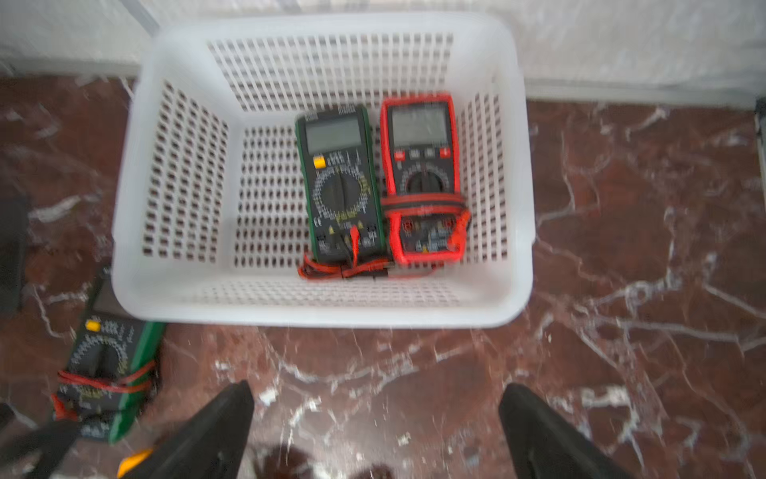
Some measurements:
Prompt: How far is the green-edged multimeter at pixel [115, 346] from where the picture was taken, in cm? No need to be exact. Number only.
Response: 29

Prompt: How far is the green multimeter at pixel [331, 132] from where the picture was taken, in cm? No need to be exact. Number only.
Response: 31

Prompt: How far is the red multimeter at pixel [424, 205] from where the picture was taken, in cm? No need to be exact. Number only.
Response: 26

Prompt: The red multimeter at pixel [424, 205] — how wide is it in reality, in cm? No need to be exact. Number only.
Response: 7

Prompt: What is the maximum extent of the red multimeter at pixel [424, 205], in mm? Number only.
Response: 168

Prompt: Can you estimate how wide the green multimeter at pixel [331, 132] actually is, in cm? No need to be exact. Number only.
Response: 8

